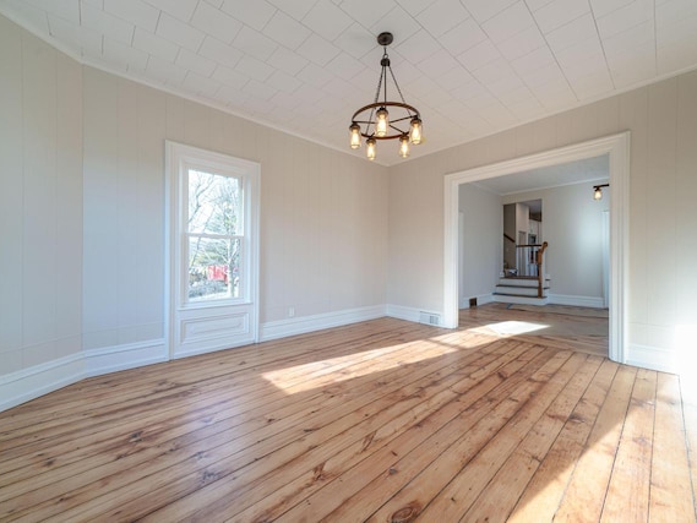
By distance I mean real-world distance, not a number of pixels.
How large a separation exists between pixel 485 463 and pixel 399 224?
4598 mm

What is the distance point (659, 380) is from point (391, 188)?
186 inches

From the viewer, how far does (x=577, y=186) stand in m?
7.33

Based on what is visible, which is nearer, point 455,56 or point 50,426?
point 50,426

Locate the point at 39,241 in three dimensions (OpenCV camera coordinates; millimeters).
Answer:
(-2662, -170, 2752)

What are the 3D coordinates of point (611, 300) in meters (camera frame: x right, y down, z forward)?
(3.04, 0.45, 3.35)

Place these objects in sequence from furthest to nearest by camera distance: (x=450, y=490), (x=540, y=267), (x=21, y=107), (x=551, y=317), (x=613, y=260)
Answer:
(x=540, y=267), (x=551, y=317), (x=613, y=260), (x=21, y=107), (x=450, y=490)

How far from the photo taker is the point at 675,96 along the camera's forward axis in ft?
9.70

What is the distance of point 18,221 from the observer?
262cm

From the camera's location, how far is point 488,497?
1.46 metres

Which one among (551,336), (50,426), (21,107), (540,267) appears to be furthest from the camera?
(540,267)

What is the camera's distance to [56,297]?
2880 mm

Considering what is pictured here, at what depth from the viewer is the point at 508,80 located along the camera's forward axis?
3.18m

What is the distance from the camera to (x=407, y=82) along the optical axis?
326cm

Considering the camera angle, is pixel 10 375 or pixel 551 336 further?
pixel 551 336

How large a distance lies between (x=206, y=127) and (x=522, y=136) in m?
4.23

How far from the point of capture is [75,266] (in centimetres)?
303

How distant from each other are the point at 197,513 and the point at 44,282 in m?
2.58

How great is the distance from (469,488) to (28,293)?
3622 mm

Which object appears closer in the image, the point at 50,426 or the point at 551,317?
the point at 50,426

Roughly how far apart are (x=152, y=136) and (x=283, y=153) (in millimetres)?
1663

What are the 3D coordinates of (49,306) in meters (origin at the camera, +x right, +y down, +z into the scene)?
(-2.65, 0.40, 2.83)

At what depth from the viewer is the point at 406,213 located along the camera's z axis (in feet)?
19.0
